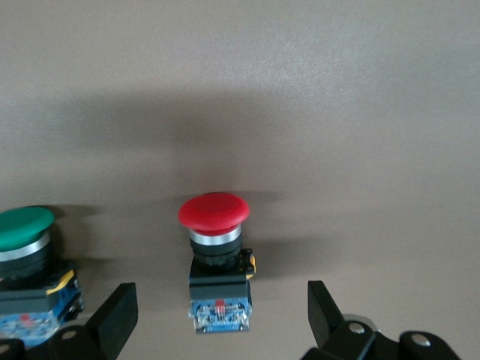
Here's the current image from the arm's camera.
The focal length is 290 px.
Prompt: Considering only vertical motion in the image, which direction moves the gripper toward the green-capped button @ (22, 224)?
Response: up

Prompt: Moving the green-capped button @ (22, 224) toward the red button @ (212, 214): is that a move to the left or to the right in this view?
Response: right

